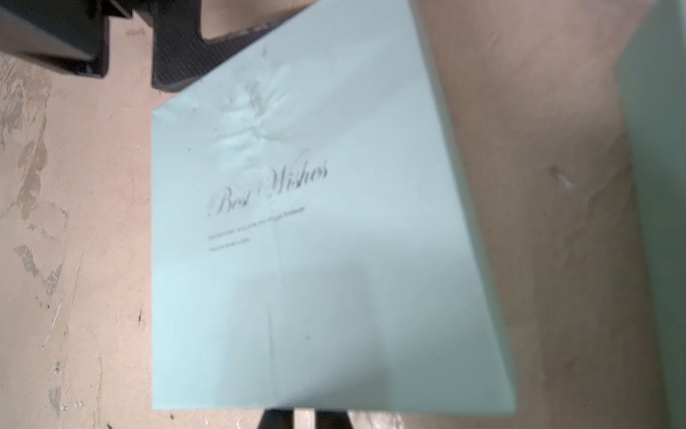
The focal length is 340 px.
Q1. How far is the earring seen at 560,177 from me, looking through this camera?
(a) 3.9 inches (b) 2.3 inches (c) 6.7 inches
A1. a

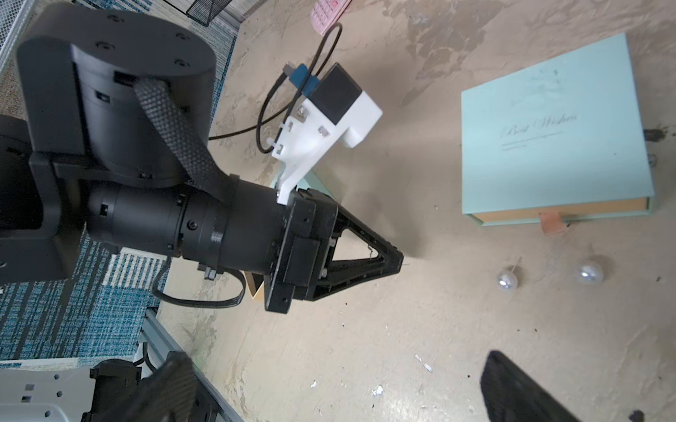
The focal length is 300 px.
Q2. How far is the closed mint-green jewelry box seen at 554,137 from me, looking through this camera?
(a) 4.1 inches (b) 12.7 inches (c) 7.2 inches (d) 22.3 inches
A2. c

